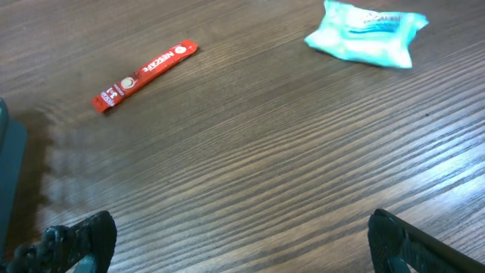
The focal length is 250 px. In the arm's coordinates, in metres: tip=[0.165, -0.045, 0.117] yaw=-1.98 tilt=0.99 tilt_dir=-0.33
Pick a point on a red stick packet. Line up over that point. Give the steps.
Red stick packet: pixel (145, 76)
Where the gripper would land: (259, 255)
Gap right in the picture ≈ -0.145 m
Gap up in the picture ≈ 0.211 m
Picture right, in the arm's axes = (cos(yaw), sin(yaw)) = (cos(-1.98), sin(-1.98)) = (-0.398, -0.917)
Picture up, in the arm's axes = (-sin(yaw), cos(yaw)) = (0.917, -0.398)
Move = gap right × picture right + gap up × picture up = -0.145 × (-0.398, -0.917) + 0.211 × (0.917, -0.398) = (0.251, 0.049) m
Goal = tip + move = (0.165, -0.045) + (0.251, 0.049) = (0.416, 0.004) m
Length of the move = √(0.251² + 0.049²) = 0.256 m
Lined up to begin with (within 0.02 m)? 0.256 ≥ 0.02, so no
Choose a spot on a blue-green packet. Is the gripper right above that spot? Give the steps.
Blue-green packet: pixel (367, 34)
Where the gripper would land: (259, 255)
Gap right in the picture ≈ 0.134 m
Gap up in the picture ≈ 0.229 m
Picture right, in the arm's axes = (cos(yaw), sin(yaw)) = (cos(-1.98), sin(-1.98)) = (-0.398, -0.917)
Picture up, in the arm's axes = (-sin(yaw), cos(yaw)) = (0.917, -0.398)
Move = gap right × picture right + gap up × picture up = 0.134 × (-0.398, -0.917) + 0.229 × (0.917, -0.398) = (0.157, -0.214) m
Goal = tip + move = (0.165, -0.045) + (0.157, -0.214) = (0.322, -0.259) m
Length of the move = √(0.157² + (-0.214)²) = 0.265 m
Lined up (within 0.02 m)? 0.265 ≥ 0.02, so no
